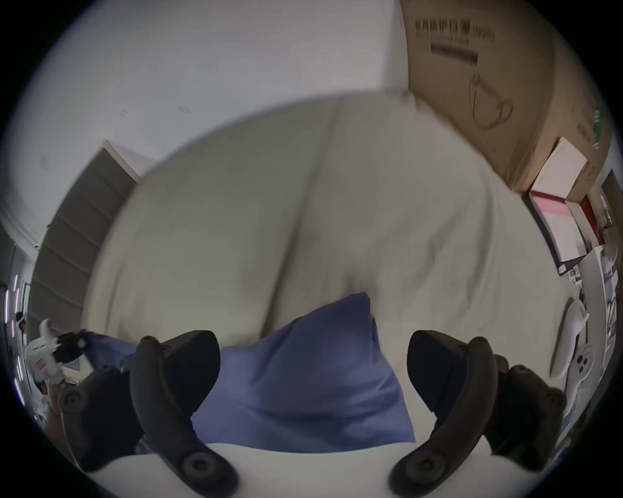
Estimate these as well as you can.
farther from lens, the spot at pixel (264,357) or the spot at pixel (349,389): spot at pixel (264,357)
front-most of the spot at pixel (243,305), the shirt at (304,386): shirt at (304,386)
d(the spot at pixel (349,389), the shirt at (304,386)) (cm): 4.2
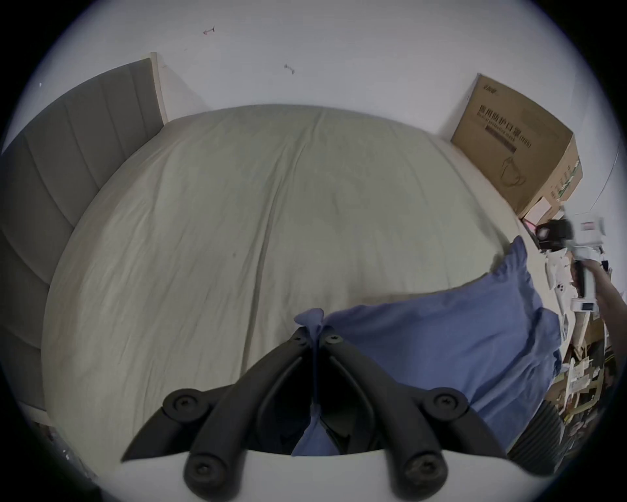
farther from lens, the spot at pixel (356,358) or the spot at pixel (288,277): spot at pixel (288,277)
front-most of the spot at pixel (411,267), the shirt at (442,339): shirt at (442,339)
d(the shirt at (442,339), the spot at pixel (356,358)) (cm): 16.2
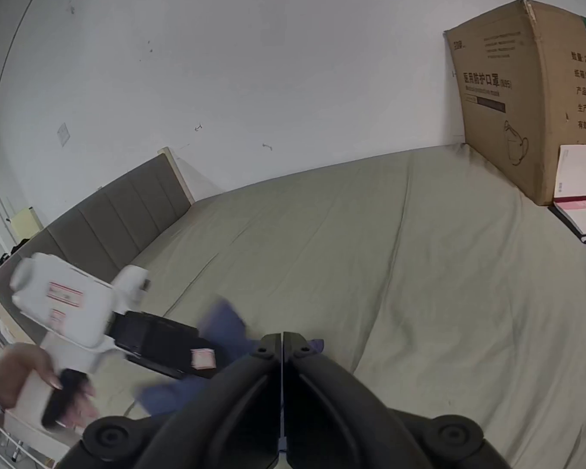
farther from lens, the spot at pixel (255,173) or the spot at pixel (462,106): spot at pixel (255,173)
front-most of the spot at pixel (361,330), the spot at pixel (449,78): spot at pixel (361,330)
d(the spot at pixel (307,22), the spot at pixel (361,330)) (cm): 111.8
